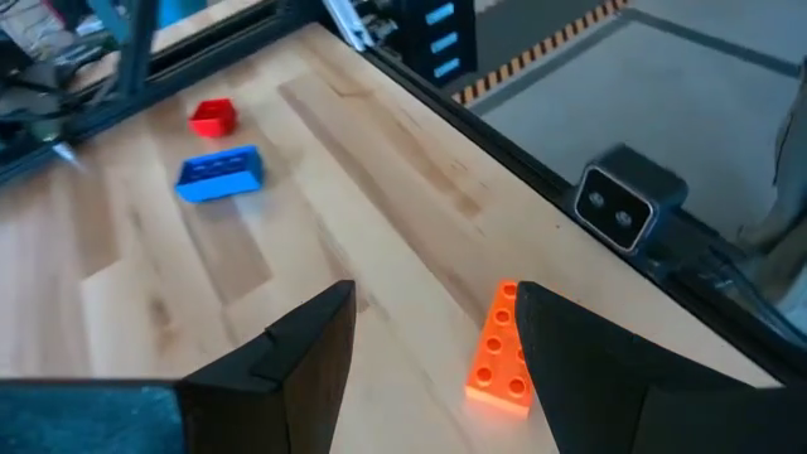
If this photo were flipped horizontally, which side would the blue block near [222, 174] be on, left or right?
right
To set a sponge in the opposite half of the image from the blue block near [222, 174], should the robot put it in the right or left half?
right
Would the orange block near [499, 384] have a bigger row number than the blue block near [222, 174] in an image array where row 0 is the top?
yes
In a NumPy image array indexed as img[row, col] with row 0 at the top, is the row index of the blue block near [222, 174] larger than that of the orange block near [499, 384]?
no
